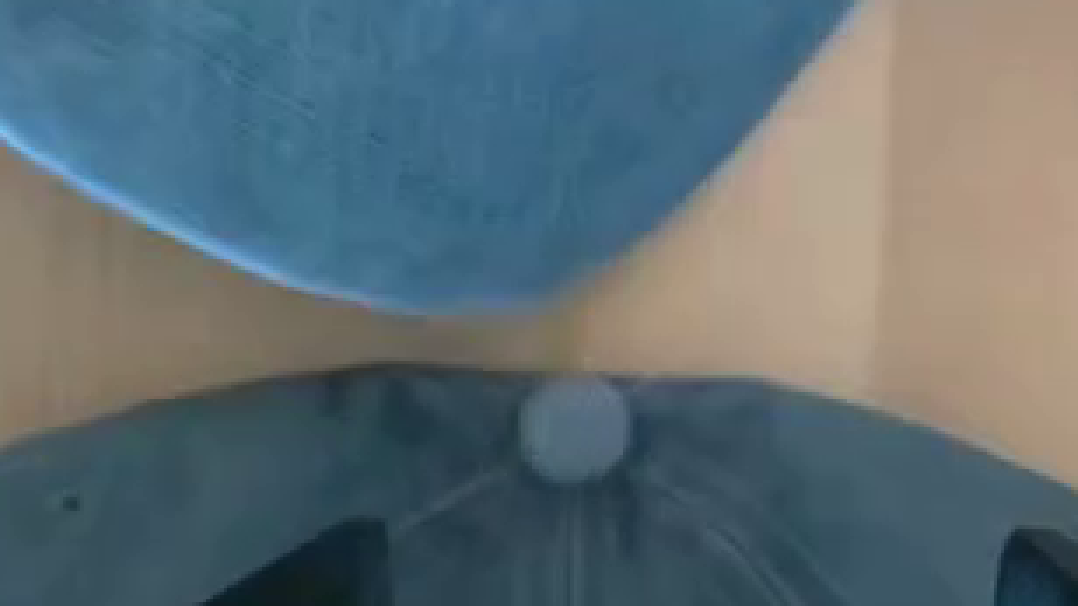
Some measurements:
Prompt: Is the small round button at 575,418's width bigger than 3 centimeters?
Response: No.

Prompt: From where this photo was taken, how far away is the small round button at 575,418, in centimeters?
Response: 16.8 centimeters.

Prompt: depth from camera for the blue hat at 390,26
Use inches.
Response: 6.3 inches.

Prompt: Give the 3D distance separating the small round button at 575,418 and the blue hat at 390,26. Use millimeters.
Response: 61 millimeters.

